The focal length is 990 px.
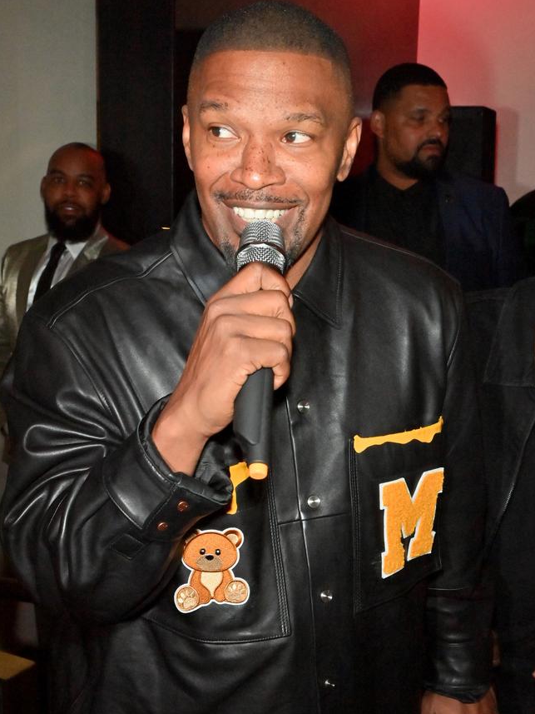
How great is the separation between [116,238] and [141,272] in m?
2.99

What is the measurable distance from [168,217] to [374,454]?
110 inches

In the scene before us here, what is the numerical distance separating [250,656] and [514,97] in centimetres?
529

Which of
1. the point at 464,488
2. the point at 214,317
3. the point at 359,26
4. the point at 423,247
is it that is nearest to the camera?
the point at 214,317

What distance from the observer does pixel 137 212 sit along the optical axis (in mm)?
4399

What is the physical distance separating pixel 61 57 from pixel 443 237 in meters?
2.39

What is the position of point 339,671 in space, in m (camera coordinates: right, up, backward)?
(0.11, -0.48, -1.51)

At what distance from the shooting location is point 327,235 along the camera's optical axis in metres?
1.69

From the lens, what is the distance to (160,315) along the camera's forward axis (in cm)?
153

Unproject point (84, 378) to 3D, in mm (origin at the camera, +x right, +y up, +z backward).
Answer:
(-268, -32, -1449)

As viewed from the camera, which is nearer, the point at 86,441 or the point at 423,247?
the point at 86,441

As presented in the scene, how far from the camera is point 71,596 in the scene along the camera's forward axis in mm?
1316

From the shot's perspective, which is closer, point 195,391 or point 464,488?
point 195,391

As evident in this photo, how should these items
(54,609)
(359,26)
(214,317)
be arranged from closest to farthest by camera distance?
(214,317), (54,609), (359,26)

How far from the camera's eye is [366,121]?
5.78 meters

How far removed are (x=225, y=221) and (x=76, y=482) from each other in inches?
17.0

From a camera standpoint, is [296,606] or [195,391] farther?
[296,606]

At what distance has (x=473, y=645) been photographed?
70.6 inches

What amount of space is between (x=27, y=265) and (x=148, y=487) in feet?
10.6

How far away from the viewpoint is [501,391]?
6.49 feet

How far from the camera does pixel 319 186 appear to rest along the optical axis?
1467 millimetres

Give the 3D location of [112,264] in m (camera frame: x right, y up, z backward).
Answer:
(-0.25, 0.15, -1.58)

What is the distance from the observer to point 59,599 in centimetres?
137
